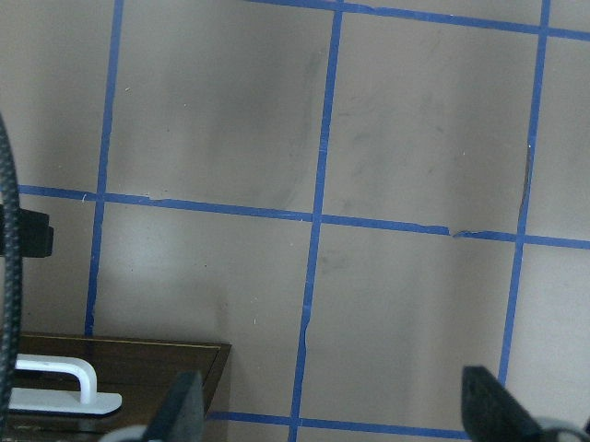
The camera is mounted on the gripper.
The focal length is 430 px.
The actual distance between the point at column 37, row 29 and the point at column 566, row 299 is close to 67.7 centimeters.
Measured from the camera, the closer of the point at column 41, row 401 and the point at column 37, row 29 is the point at column 41, row 401.
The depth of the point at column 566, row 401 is 50.7 centimeters.
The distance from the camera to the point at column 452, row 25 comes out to 48.5 centimeters.
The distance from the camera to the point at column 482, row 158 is 49.2 centimeters.
